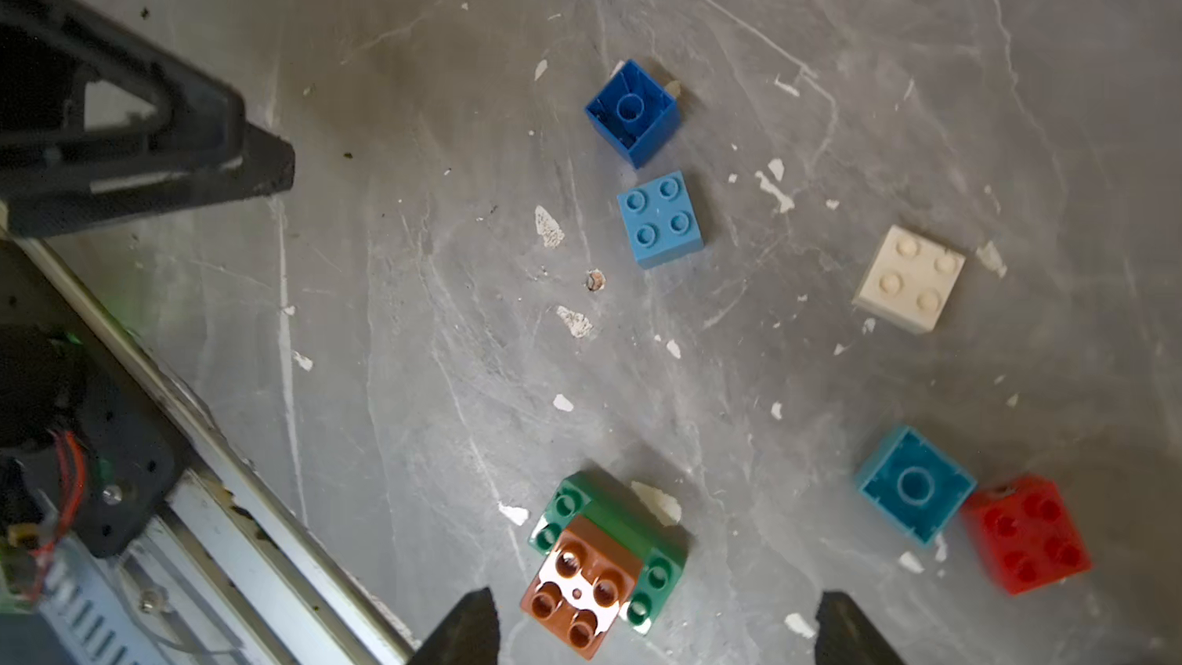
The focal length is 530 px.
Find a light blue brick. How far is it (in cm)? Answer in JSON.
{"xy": [656, 211], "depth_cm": 24.3}
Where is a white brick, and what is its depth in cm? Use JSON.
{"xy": [912, 273], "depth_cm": 22.1}
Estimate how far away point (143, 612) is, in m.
0.271
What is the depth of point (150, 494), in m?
0.274
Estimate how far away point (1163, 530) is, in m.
0.215
